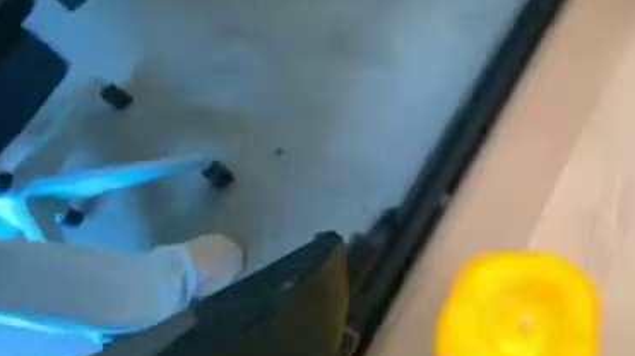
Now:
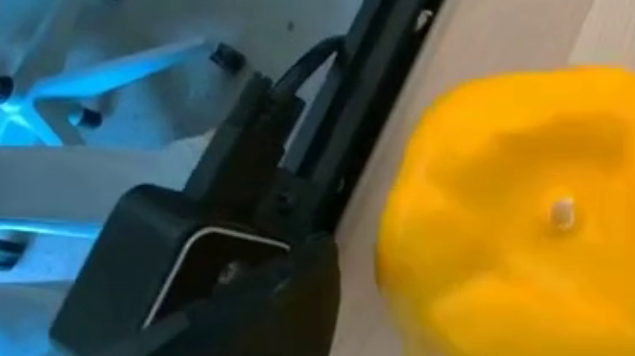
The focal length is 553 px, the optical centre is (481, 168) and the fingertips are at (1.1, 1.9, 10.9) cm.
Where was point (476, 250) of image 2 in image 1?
[484, 340]
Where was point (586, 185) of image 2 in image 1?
[543, 313]
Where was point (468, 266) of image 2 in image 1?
[480, 348]
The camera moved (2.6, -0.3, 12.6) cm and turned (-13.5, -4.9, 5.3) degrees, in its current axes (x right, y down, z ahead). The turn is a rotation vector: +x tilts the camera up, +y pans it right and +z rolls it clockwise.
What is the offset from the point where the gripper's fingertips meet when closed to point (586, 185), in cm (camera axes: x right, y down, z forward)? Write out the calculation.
Match in image 1: (543, 313)
Lens distortion: small, but the parallax is too slight for a reliable depth
Depth ≈ 9.9 cm
Right of the camera = (x - centre x) × depth / focal length = (586 - 481) × 9.9 / 553 = 1.9 cm
Down from the camera = (y - centre y) × depth / focal length = (185 - 168) × 9.9 / 553 = 0.3 cm
Offset = (right, down, depth) - fingertips = (1.9, 0.3, 9.9) - (1.1, 1.9, 10.9) = (0.8, -1.6, -1.0) cm
Is that point where the fingertips would close? no
